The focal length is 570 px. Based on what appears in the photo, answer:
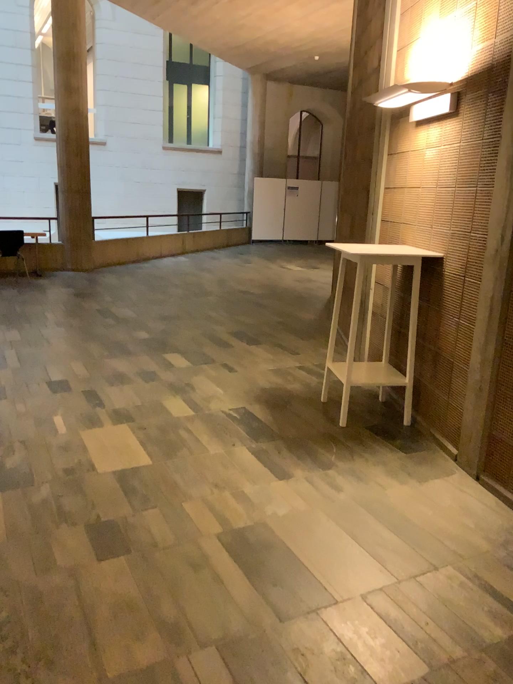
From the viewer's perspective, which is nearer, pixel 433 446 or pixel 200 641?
pixel 200 641

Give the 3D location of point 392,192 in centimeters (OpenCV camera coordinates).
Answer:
(105, -115, 442)

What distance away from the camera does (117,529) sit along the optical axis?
2.56m

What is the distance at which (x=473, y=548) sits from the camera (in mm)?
2547

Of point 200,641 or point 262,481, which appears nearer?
point 200,641

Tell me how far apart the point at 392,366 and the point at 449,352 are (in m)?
0.70

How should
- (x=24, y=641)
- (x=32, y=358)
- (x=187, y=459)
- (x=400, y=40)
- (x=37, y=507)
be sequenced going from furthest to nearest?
(x=32, y=358)
(x=400, y=40)
(x=187, y=459)
(x=37, y=507)
(x=24, y=641)

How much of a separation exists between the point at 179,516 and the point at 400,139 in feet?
10.3

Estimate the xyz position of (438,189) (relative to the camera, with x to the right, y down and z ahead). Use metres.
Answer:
(1.14, -0.95, 3.60)

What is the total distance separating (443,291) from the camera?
3.54 meters

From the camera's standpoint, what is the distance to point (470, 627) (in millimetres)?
2080

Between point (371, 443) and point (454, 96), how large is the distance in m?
2.15

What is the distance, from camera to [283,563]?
7.82 feet

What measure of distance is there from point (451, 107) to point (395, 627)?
2.85 meters

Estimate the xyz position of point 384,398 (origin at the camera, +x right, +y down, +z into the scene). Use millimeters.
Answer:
(960, 439, 4297)

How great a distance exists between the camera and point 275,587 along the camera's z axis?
2.24m

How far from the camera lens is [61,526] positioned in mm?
2562

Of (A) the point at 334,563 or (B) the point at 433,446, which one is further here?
(B) the point at 433,446

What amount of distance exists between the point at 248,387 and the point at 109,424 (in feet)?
3.97

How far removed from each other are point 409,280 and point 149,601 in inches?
106

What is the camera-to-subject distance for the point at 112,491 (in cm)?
287

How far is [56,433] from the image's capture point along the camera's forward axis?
11.6ft

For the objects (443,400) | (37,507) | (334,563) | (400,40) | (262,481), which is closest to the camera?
(334,563)
